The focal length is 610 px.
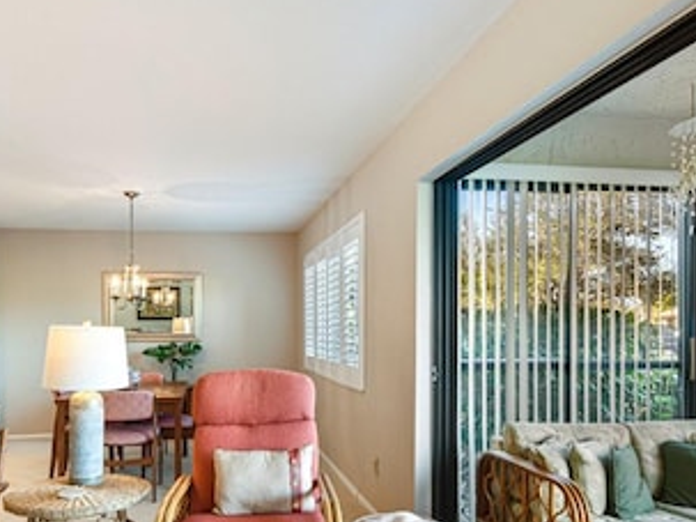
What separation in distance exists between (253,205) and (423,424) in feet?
10.3

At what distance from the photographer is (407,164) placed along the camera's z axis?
3594 millimetres

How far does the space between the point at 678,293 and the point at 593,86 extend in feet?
7.42

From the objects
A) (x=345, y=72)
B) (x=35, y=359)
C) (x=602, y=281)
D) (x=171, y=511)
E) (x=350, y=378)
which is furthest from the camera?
(x=35, y=359)

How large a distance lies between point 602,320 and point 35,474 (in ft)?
15.1

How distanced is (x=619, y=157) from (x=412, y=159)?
147cm

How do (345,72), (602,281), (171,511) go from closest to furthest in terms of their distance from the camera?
(171,511)
(345,72)
(602,281)

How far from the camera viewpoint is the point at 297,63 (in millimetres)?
2906

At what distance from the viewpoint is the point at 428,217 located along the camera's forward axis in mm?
3434

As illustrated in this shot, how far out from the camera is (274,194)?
17.5 feet

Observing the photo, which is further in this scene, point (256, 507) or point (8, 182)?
point (8, 182)

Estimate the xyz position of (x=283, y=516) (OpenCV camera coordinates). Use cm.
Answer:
(-29, 113, 253)

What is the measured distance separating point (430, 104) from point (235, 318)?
435 centimetres

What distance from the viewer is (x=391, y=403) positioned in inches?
146

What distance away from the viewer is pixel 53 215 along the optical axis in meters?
6.02

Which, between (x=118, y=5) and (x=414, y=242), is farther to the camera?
(x=414, y=242)

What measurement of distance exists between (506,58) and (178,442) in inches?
139

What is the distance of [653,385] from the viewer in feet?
12.6

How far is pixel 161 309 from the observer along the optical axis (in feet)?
22.4

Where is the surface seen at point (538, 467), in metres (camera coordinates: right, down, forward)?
(0.90, 1.01, 2.87)

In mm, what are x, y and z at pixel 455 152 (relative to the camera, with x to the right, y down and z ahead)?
(479, -470, 2949)

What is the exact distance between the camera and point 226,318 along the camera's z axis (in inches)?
274

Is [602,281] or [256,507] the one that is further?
[602,281]
